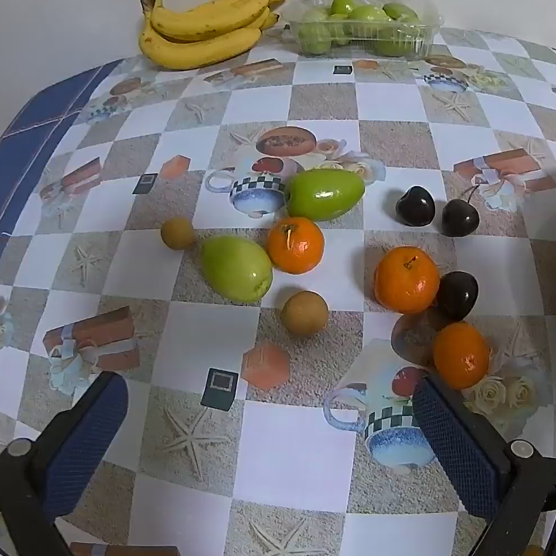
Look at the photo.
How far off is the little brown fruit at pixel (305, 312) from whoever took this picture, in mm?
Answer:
about 194 millimetres
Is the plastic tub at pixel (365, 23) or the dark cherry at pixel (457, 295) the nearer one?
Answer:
the dark cherry
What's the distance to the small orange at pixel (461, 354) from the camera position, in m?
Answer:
about 0.155 metres
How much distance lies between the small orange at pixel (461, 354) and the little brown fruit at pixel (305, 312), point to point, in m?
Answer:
about 0.091 metres
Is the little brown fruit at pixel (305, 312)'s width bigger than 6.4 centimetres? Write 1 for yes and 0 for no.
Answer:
0
